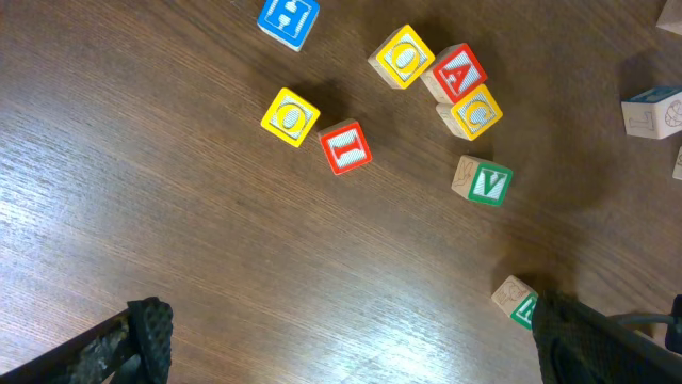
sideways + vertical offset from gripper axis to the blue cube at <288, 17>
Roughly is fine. 3 centimeters left / 8 centimeters up
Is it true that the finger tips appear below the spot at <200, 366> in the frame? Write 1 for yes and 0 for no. 0
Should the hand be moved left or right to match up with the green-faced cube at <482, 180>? right
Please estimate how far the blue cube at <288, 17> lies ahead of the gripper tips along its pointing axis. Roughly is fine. 17 centimeters
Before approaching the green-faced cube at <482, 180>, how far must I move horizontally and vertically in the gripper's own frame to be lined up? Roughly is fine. 11 centimeters right / 4 centimeters down
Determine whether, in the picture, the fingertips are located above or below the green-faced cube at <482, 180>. below
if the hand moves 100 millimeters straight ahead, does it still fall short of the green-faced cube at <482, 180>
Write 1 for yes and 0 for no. 1
